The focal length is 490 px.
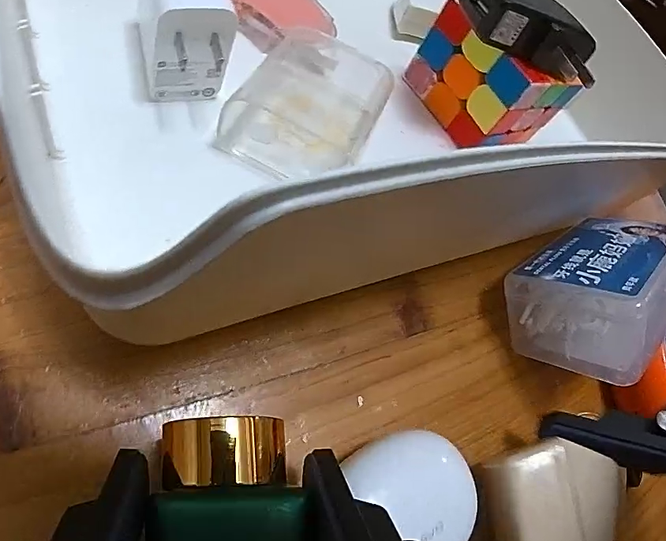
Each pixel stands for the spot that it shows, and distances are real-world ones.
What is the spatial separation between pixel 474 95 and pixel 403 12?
0.244 ft

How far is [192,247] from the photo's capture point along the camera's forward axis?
6.7cm

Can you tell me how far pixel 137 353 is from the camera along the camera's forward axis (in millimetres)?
129

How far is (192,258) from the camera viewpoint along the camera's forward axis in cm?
6.9

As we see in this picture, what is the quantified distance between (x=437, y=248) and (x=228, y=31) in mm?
98

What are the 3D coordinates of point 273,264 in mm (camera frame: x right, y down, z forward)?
(-11, -1, 91)

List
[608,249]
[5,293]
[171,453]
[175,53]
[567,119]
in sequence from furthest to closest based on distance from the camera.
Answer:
[567,119] > [608,249] > [175,53] > [5,293] > [171,453]

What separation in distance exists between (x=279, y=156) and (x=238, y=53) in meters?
0.061

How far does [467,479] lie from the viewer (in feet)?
0.430

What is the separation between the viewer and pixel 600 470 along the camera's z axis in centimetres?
12.9

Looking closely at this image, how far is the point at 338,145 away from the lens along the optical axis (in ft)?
0.616

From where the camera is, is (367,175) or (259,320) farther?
(259,320)

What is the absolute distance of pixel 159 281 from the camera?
0.237 feet

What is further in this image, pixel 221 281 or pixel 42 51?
pixel 42 51

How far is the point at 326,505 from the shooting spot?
0.087m

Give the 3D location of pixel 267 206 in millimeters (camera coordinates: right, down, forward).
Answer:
(-9, -9, 66)

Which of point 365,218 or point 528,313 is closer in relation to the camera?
point 365,218

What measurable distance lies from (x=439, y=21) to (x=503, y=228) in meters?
0.103

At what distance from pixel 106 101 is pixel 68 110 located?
0.015 meters

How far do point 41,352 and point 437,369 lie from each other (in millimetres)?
129

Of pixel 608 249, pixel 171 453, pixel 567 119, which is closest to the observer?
pixel 171 453

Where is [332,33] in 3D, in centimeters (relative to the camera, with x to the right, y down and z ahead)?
(0.5, -10.7, 20.2)

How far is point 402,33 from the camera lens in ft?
0.795
